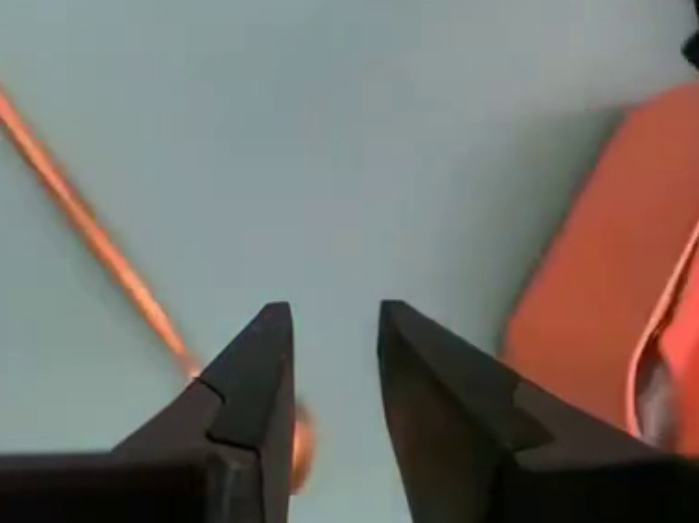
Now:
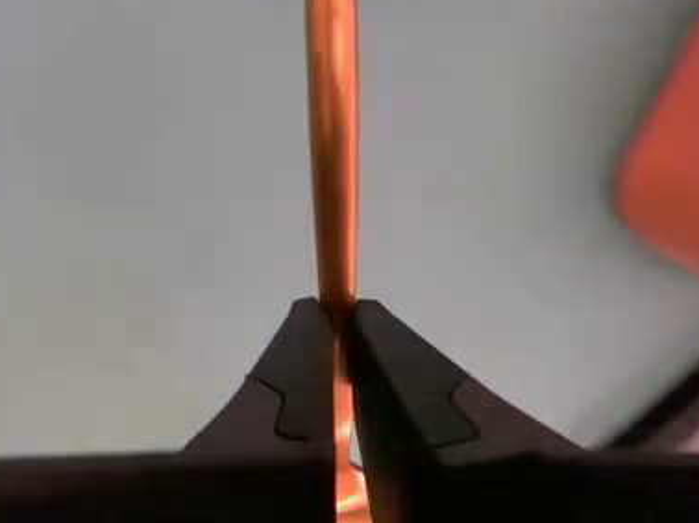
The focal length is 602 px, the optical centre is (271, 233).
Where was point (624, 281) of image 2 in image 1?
hidden
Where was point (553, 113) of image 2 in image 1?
[444, 263]
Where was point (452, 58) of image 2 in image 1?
[350, 192]
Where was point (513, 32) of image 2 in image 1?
[409, 179]
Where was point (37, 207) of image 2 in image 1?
out of view
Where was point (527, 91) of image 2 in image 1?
[421, 237]
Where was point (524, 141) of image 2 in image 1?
[415, 285]
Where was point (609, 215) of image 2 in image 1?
hidden
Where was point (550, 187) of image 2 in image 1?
hidden
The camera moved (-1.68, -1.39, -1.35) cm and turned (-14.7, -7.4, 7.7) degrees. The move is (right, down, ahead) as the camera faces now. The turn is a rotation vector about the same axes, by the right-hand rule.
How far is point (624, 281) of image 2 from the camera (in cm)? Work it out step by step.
Same point in image 1: hidden, so can't triangulate
Depth ≈ 30.5 cm
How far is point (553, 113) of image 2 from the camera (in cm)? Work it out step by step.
Same point in image 1: (444, 263)
Lens distortion: small
Corrected for the turn = (444, 263) rotated by (14.7, 7.4, -7.7) degrees = (530, 73)
Parallax in y = 73 − 113 = -40 px
Pixels from centre = 73 − 233 = -160 px
Depth = (focal length × move down − pixels from centre × move ahead) ÷ parallax = (602 × (-1.39) − (-160) × (-1.35)) ÷ (-40) = (-836.78 − 216) ÷ (-40) = -1052.78 ÷ (-40) = 26.3 cm
